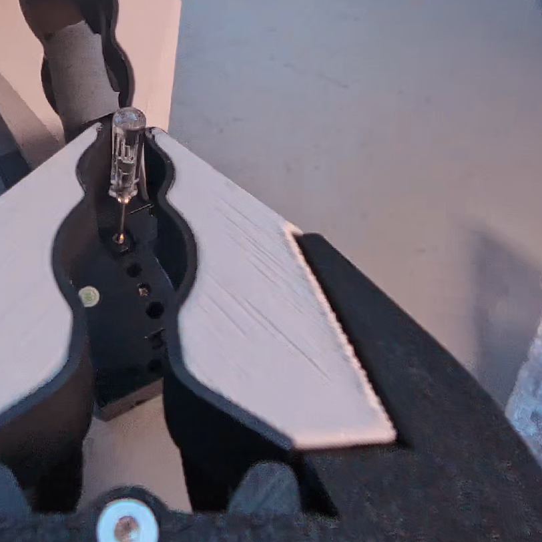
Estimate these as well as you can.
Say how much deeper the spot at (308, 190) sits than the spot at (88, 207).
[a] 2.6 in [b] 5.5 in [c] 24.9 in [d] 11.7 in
[b] 5.5 in
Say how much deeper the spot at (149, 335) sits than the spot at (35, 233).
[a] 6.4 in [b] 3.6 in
[b] 3.6 in
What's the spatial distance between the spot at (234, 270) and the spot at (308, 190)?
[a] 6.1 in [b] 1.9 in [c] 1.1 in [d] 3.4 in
[a] 6.1 in
